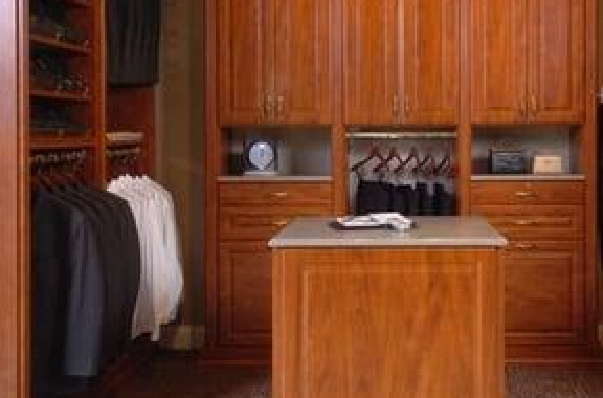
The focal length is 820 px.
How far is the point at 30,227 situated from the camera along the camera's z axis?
143 inches

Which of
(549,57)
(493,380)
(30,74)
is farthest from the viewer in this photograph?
(549,57)

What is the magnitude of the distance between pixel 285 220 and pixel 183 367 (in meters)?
1.05

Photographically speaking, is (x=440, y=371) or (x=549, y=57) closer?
(x=440, y=371)

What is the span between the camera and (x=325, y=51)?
189 inches

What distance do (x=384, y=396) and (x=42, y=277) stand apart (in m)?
1.60

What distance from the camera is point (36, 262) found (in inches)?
146

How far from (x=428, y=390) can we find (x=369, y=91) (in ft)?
7.32

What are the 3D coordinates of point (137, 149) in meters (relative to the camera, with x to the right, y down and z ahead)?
(-0.98, -0.30, 5.12)

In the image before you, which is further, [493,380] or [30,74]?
[30,74]

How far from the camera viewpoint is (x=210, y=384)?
4.70m

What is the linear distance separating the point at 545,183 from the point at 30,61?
2.83 metres

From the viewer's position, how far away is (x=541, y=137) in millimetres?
5173

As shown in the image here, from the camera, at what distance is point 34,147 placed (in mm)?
3776

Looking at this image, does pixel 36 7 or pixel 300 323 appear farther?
pixel 36 7

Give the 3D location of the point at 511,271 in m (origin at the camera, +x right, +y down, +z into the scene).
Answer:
(1.24, 0.43, 4.77)

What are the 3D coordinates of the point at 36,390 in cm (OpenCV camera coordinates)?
(-114, 83, 385)

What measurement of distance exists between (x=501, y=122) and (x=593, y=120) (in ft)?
1.78

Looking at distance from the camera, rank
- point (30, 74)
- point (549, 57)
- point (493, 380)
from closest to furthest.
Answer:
1. point (493, 380)
2. point (30, 74)
3. point (549, 57)

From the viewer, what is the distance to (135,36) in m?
4.75

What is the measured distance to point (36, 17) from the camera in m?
3.95

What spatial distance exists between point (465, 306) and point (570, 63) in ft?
7.45

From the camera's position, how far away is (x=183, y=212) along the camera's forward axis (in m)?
5.52
